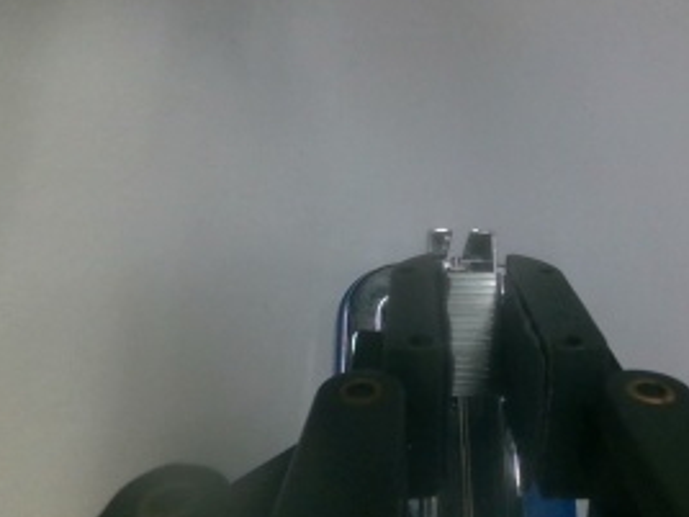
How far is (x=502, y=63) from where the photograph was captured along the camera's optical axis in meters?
0.196

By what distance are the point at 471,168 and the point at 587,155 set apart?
39 mm

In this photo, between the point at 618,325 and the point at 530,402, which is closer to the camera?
the point at 530,402

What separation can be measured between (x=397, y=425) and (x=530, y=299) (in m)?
0.033

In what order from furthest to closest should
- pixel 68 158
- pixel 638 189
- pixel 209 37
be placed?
pixel 209 37
pixel 68 158
pixel 638 189

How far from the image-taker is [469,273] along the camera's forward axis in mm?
95

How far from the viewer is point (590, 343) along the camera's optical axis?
0.228 ft

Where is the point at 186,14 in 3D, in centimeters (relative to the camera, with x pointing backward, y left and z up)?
(-21.6, 5.7, 9.0)

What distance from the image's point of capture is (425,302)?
8.5 centimetres

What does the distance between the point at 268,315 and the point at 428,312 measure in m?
0.084

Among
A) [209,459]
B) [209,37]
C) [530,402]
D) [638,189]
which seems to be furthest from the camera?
[209,37]

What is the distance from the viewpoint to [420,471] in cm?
7.4

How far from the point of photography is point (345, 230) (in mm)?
170

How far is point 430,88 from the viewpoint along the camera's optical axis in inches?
7.59

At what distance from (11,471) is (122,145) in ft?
0.324

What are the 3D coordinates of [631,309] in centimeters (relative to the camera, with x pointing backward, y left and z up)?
(-15.0, -8.2, -1.5)

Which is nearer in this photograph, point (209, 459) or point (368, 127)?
point (209, 459)

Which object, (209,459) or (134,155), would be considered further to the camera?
(134,155)

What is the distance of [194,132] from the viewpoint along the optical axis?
190 millimetres

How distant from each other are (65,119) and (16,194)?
1.17 inches

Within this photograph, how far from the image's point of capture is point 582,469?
7.0cm

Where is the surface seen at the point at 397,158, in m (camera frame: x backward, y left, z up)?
(-0.180, -0.018, 0.032)

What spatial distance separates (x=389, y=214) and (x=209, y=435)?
7.9 cm
